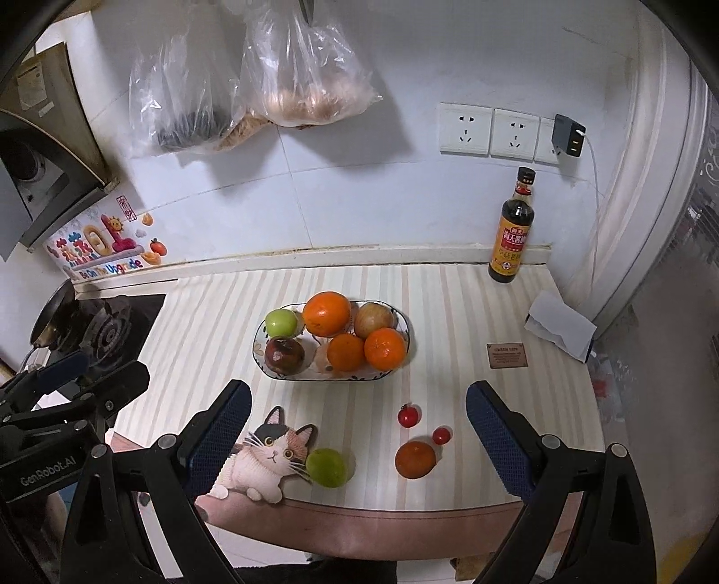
Which is closest to the camera between pixel <179, 297> and pixel <242, 328>? Return JSON.

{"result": "pixel <242, 328>"}

Can you see whether pixel <309, 106> or pixel <548, 178> is farther from the camera? Return JSON.

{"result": "pixel <548, 178>"}

How far away from the viewer does pixel <289, 248> sit (m)? A rough figure will do. Return JSON.

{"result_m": 0.61}

Estimate the distance between the camera and pixel <453, 160>. Use m. A rough figure will do. Return JSON.

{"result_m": 0.41}

Give me the depth of pixel <394, 313>. Use m. A rough figure will do. Return JSON.

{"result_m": 0.49}

